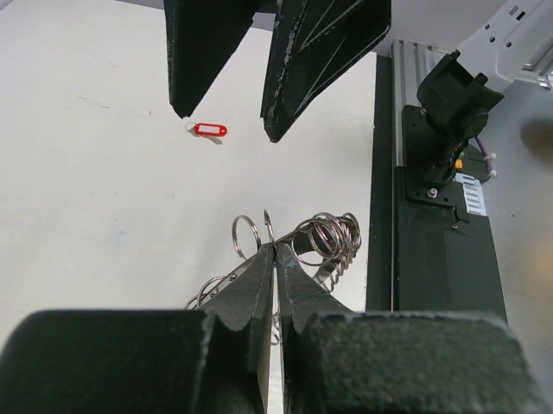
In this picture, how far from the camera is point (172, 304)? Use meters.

That's 0.366 m.

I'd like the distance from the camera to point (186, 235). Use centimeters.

Its depth is about 41.1 cm.

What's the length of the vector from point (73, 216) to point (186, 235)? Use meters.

They're about 0.140 m apart.

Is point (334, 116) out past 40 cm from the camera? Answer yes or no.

Yes

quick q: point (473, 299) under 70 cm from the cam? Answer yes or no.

Yes

